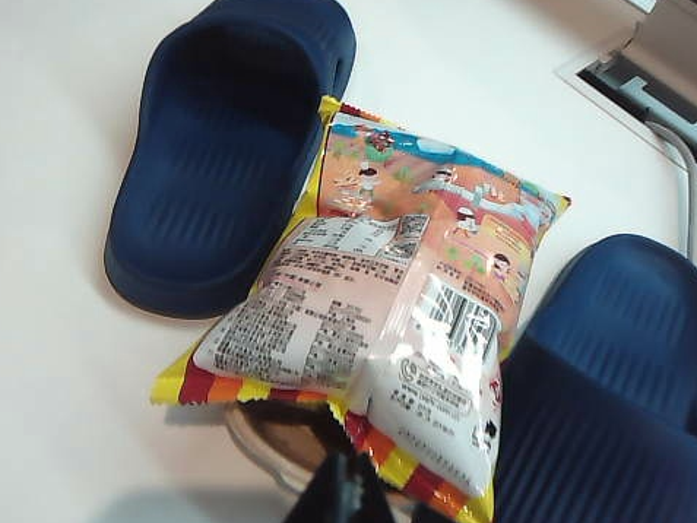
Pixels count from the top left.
the box near (259, 441) along-axis offset from the fingertips ... 118 millimeters
the box near (259, 441) left or right of hand ... Left
the bag near (383, 314) forward distance from tips along the gripper's axis ... 134 millimeters
